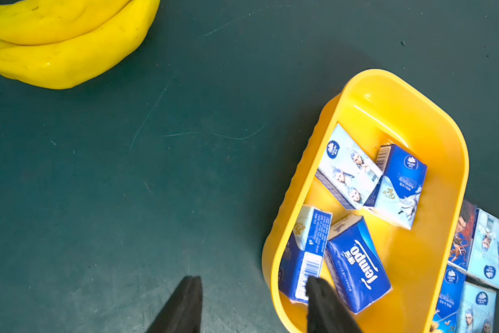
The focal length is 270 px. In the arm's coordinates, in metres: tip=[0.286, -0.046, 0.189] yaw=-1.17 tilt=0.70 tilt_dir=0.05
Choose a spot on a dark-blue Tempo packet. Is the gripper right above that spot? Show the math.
Dark-blue Tempo packet: pixel (355, 267)
Going straight down, the gripper lands at: (203, 231)
Offset right in the picture ≈ 0.147 m
Offset up in the picture ≈ -0.034 m
Picture right, in the arm's axes = (cos(yaw), sin(yaw)) = (cos(-1.17), sin(-1.17)) = (0.390, -0.921)
Picture up, in the arm's axes = (-sin(yaw), cos(yaw)) = (0.921, 0.390)
Move = offset right · picture right + offset up · picture up = 0.147 · (0.390, -0.921) + (-0.034) · (0.921, 0.390) = (0.026, -0.149) m
New position = tip + move = (0.286, -0.046) + (0.026, -0.149) = (0.312, -0.195) m
Length of the move = √(0.026² + (-0.149)²) = 0.151 m
Lined up (within 0.02 m)? 0.151 ≥ 0.02, so no
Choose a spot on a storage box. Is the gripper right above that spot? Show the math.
Storage box: pixel (366, 88)
Going straight down, the gripper lands at: (203, 231)
Offset right in the picture ≈ 0.165 m
Offset up in the picture ≈ 0.139 m
Picture right, in the arm's axes = (cos(yaw), sin(yaw)) = (cos(-1.17), sin(-1.17)) = (0.390, -0.921)
Picture up, in the arm's axes = (-sin(yaw), cos(yaw)) = (0.921, 0.390)
Move = offset right · picture right + offset up · picture up = 0.165 · (0.390, -0.921) + 0.139 · (0.921, 0.390) = (0.192, -0.098) m
New position = tip + move = (0.286, -0.046) + (0.192, -0.098) = (0.478, -0.144) m
Length of the move = √(0.192² + (-0.098)²) = 0.216 m
Lined up (within 0.02 m)? 0.216 ≥ 0.02, so no
